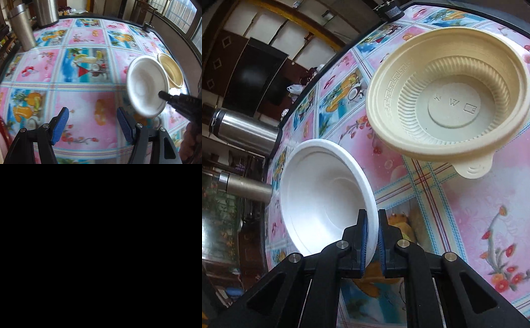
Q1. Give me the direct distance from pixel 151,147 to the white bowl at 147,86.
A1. 6.2in.

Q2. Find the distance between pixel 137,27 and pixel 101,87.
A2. 21.0in.

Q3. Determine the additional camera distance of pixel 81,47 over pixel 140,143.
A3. 7.9in.

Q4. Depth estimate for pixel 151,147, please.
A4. 5.5in.

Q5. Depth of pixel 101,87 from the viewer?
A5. 7.6in.

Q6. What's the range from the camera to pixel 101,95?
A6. 7.3in.

